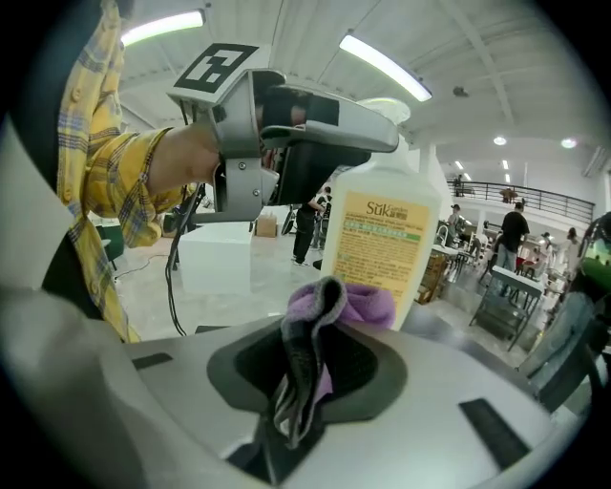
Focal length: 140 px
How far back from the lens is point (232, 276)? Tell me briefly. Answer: 139.8cm, roughly.
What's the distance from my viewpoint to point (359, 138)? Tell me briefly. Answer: Estimated at 8.8cm.
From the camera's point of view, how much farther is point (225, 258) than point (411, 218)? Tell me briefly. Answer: My estimate is 123.4cm.
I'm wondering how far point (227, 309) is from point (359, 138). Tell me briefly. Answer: About 149.6cm.
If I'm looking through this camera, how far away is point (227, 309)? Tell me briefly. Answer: 116.6cm, roughly.
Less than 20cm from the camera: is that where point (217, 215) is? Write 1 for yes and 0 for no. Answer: 1
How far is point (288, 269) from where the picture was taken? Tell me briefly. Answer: It's 218.3cm away.
